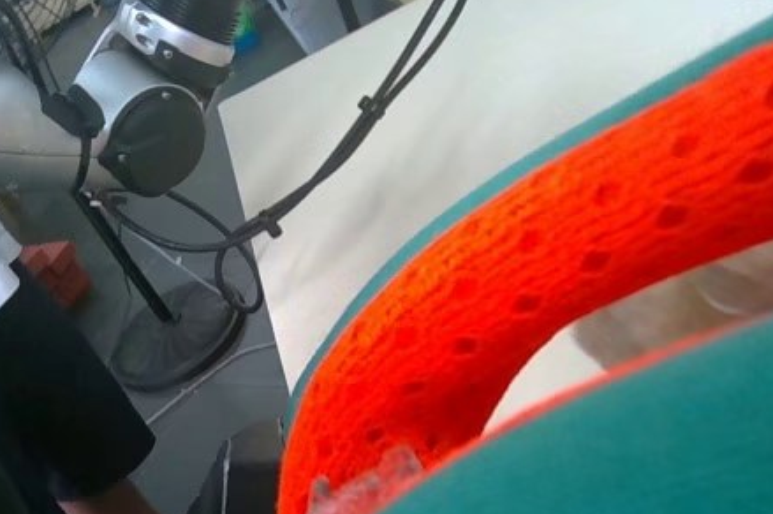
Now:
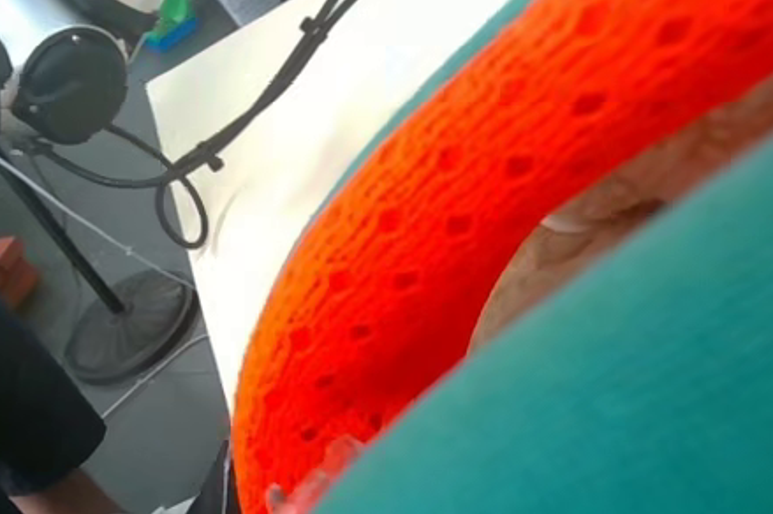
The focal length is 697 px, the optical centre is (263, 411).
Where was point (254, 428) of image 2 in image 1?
moved
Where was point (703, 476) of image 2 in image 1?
out of view
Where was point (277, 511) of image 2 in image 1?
moved
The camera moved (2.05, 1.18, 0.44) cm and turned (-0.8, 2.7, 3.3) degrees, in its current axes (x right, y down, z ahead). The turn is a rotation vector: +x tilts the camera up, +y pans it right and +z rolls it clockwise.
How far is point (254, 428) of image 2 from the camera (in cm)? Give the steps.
In image 1: it moved, so can't triangulate
Estimated depth ≈ 6.5 cm
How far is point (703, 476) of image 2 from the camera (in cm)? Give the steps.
In image 1: out of view, so can't triangulate
Estimated depth ≈ 4.6 cm
